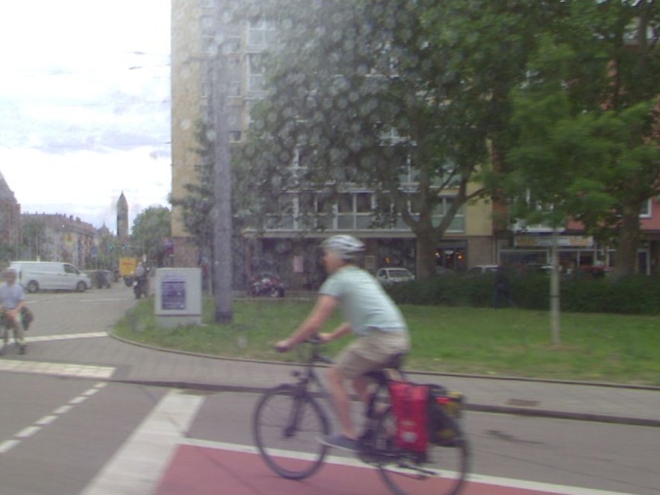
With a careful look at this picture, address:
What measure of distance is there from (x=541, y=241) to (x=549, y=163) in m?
35.5

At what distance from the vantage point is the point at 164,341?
1464 centimetres

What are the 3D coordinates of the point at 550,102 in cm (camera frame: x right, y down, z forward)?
(400, -259, 1453)

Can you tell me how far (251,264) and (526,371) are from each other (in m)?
34.9

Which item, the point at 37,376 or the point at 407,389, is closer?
the point at 407,389

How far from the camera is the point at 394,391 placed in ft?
16.8

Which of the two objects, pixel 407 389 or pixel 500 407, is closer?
pixel 407 389

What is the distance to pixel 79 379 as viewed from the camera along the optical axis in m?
11.1

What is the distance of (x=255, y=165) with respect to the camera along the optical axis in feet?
121

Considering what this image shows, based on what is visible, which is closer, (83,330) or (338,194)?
(83,330)

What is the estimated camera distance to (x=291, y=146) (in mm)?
37633

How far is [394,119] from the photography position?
40804mm

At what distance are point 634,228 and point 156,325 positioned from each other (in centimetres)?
1836

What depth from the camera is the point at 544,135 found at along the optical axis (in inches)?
560

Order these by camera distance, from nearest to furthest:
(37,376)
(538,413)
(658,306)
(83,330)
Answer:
1. (538,413)
2. (37,376)
3. (83,330)
4. (658,306)

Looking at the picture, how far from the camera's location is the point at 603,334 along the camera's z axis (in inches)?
780

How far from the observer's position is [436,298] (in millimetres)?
30697

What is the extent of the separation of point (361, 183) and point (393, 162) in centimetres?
517

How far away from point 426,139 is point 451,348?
19.5 m

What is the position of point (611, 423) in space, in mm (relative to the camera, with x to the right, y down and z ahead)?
(2992, 1843, 8437)

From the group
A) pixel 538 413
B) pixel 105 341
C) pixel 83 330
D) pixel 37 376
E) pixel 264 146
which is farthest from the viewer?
pixel 264 146

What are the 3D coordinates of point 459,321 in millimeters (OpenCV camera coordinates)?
(3814, 2168, 22988)

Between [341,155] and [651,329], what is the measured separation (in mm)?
13755
